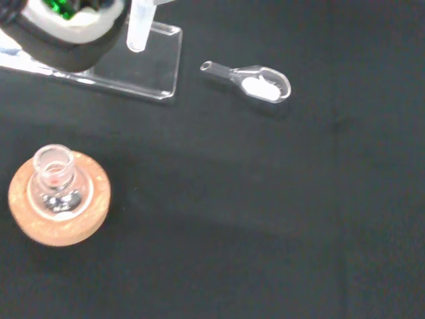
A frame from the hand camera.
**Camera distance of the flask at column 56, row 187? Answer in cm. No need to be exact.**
32 cm

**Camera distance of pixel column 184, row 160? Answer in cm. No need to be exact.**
42 cm

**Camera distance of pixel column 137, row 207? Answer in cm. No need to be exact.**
38 cm

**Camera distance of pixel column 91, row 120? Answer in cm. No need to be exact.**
41 cm

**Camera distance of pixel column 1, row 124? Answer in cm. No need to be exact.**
38 cm

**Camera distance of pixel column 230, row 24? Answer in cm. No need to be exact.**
51 cm

